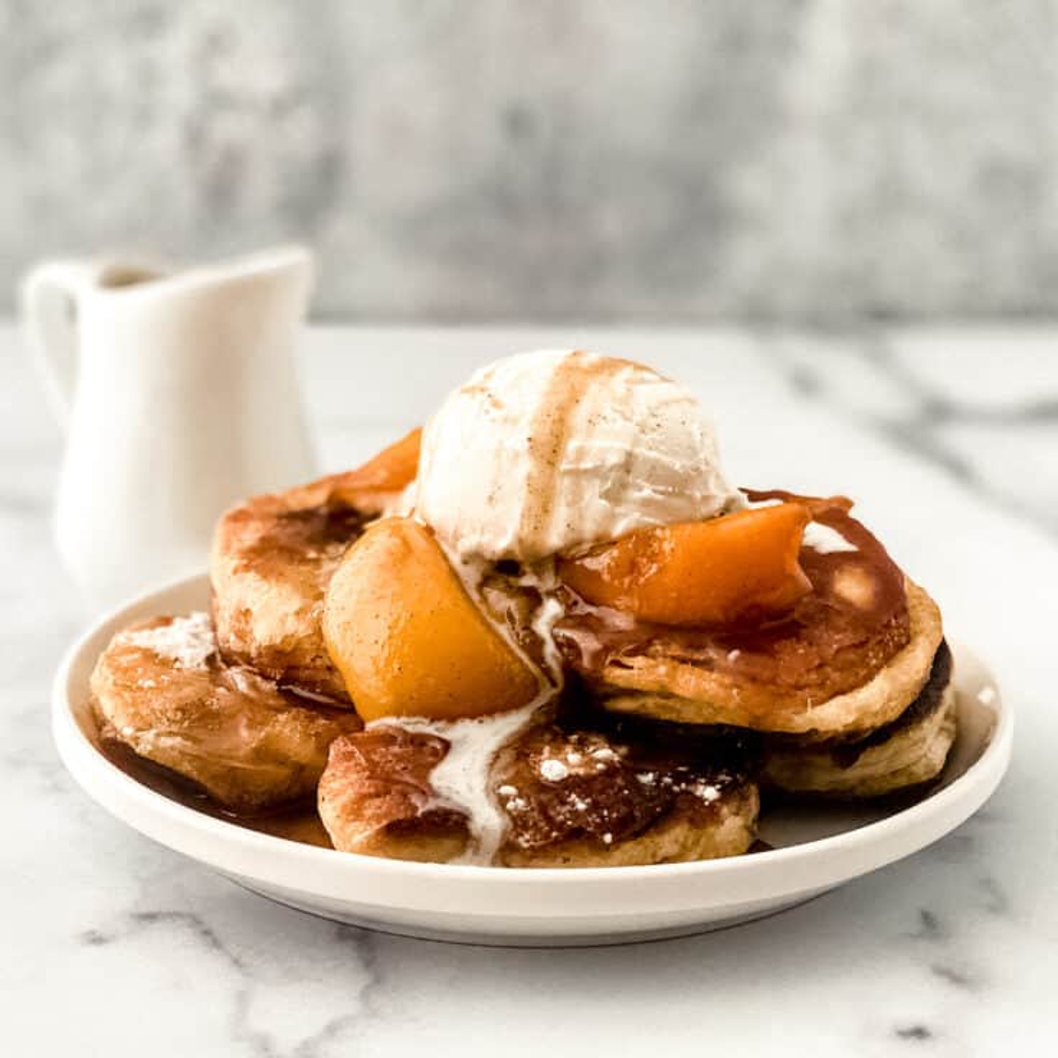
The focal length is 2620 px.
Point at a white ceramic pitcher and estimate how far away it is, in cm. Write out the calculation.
Pixel: (166, 403)
Edge pixels: (105, 605), (209, 265)
Size in pixels = √((209 - 105)² + (605 - 265)²) = 356 px
Real size ≈ 10.0 cm
Distance from the camera = focal length · real size / size in pixels = 2620 · 10.0 / 356 = 73.6 cm
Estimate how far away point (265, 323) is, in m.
0.740
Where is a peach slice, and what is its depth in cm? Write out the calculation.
Pixel: (700, 567)
Edge pixels: (567, 582), (795, 556)
Size in pixels = √((795 - 567)² + (582 - 556)²) = 229 px
Real size ≈ 4.8 cm
Distance from the camera = focal length · real size / size in pixels = 2620 · 4.8 / 229 = 54.9 cm
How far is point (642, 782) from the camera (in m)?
0.519
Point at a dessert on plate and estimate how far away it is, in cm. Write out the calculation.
Pixel: (539, 638)
Edge pixels: (100, 659), (942, 631)
Size in pixels = √((942 - 100)² + (659 - 631)²) = 842 px
Real size ≈ 17.7 cm
Distance from the camera = focal length · real size / size in pixels = 2620 · 17.7 / 842 = 55.1 cm
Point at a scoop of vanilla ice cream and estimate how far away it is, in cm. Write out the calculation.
Pixel: (563, 457)
Edge pixels: (419, 471), (716, 445)
Size in pixels = √((716 - 419)² + (471 - 445)²) = 298 px
Real size ≈ 6.5 cm
Distance from the camera = focal length · real size / size in pixels = 2620 · 6.5 / 298 = 57.1 cm
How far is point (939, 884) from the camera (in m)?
0.552
